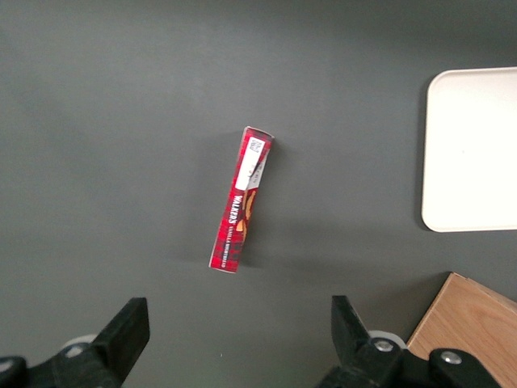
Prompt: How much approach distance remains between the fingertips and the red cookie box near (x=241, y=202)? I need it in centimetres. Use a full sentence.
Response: The red cookie box near (x=241, y=202) lies ahead of the gripper tips, along the gripper axis, by 29 centimetres.

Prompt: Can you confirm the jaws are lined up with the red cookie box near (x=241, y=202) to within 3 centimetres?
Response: Yes

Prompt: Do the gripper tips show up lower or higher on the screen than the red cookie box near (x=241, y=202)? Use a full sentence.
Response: In the camera image, the gripper tips appear lower than the red cookie box near (x=241, y=202).

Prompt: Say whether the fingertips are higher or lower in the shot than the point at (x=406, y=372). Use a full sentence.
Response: In the shot, the fingertips appear higher than the point at (x=406, y=372).

